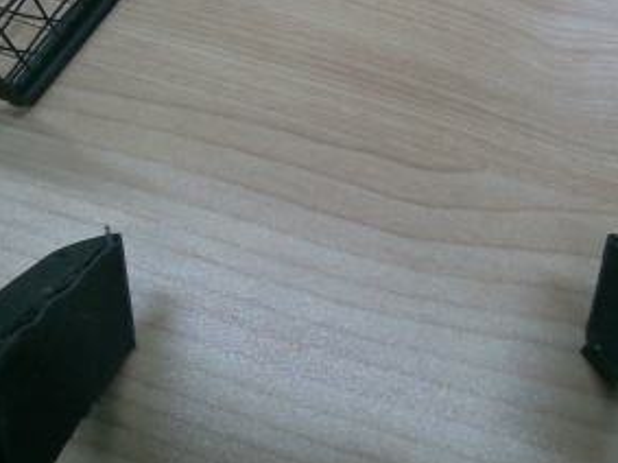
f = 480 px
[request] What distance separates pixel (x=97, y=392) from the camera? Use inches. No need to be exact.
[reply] 3 inches
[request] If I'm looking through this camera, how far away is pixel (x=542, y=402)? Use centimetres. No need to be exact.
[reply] 9 centimetres
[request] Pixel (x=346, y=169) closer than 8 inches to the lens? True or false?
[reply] True
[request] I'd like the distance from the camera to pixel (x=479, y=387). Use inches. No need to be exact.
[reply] 4 inches
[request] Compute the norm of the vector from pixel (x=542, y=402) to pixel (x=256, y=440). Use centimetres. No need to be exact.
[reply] 6 centimetres
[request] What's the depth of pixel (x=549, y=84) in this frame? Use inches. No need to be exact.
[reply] 5 inches
